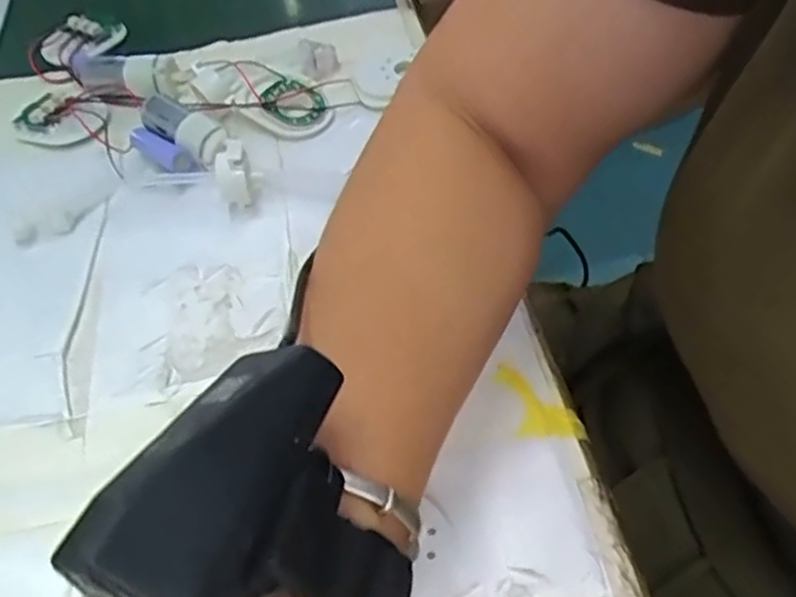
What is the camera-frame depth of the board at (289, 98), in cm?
44.2
